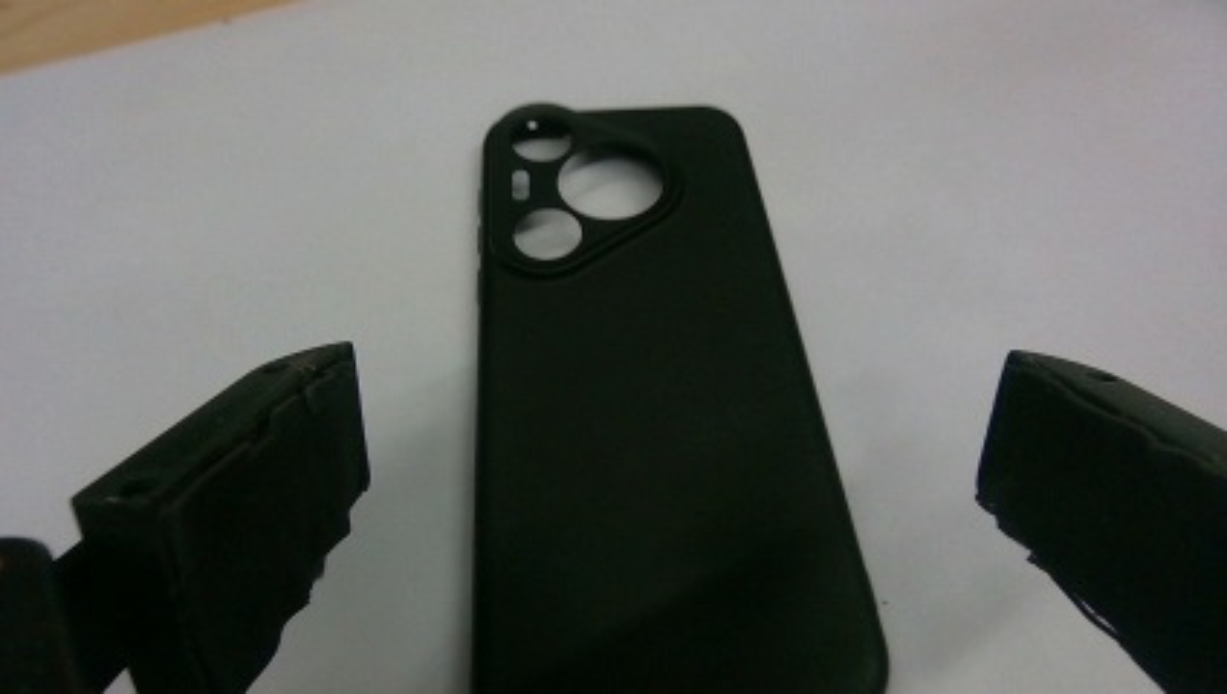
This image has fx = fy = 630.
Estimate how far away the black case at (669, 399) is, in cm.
14.3
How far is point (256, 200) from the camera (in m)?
0.182
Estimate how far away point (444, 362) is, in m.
0.156
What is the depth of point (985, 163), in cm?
19.5
